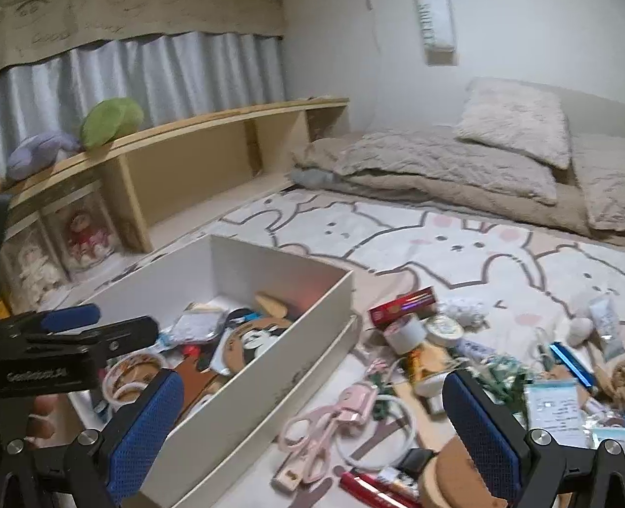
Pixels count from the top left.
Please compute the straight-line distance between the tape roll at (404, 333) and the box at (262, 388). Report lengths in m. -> 0.171 metres
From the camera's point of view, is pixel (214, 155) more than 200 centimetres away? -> no
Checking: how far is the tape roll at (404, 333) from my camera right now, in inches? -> 12.8 inches
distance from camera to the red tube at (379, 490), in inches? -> 8.0 inches
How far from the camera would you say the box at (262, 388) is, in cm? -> 24.2 centimetres
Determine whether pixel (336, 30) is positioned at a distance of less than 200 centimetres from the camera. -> yes
